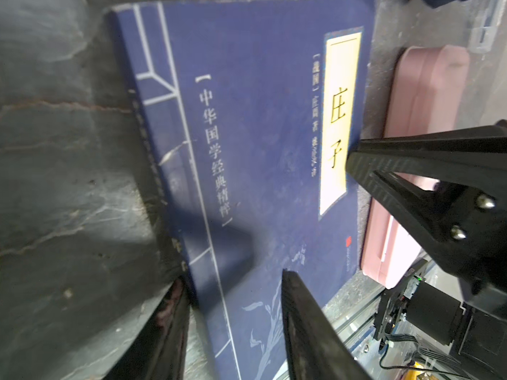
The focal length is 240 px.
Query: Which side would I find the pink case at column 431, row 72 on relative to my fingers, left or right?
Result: Right
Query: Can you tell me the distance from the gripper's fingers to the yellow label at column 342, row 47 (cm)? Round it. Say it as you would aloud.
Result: Eleven centimetres
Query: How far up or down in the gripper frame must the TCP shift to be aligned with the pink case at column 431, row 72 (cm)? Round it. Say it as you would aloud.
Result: Six centimetres up
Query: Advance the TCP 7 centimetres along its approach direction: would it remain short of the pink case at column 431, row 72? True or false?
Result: True
